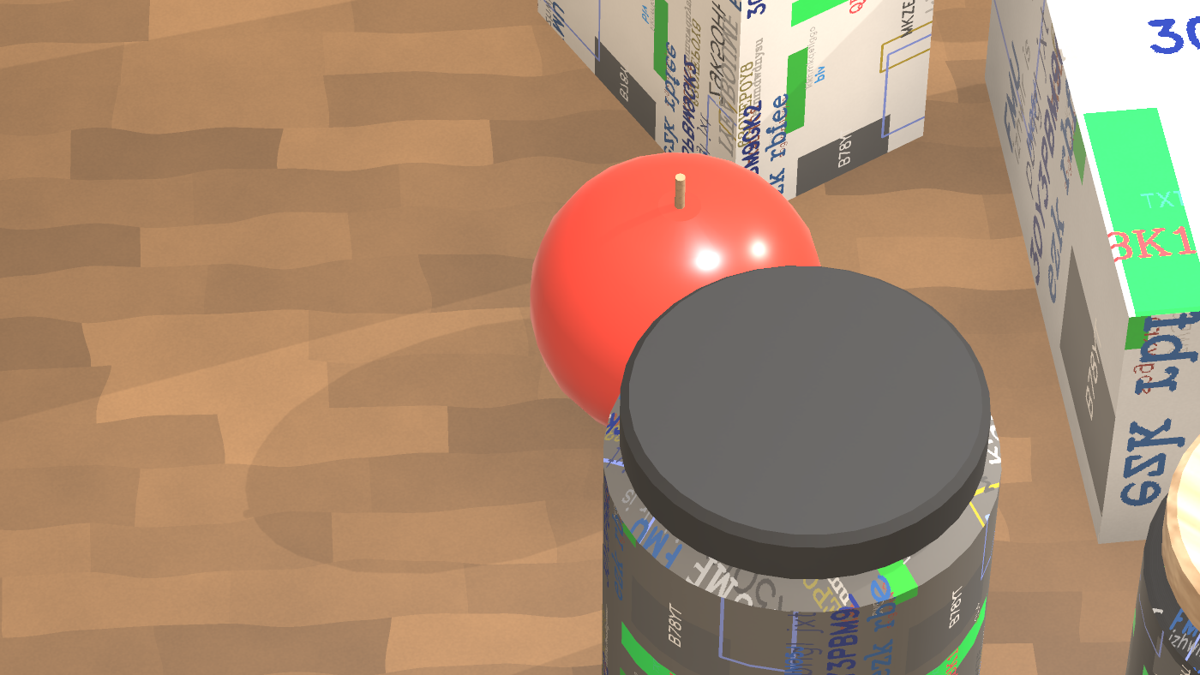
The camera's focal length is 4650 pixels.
### The jar at 799,485 — depth? Use inches. Reply in plain English.
Around 40 inches.

### distance from camera to the point at 410,552? Use inches. Reply in plain English.
Its depth is about 46 inches.

### Compared with the point at 109,18, is the point at 799,528 closer to the camera?
yes

### depth of the point at 1057,127
Use inches. Reply in plain English.
It's about 46 inches away.

### please estimate depth for the point at 465,243
Use inches. Reply in plain English.
Roughly 48 inches.

### What distance is the point at 831,126 from the camera at? Use inches. Reply in plain English.
48 inches, roughly.

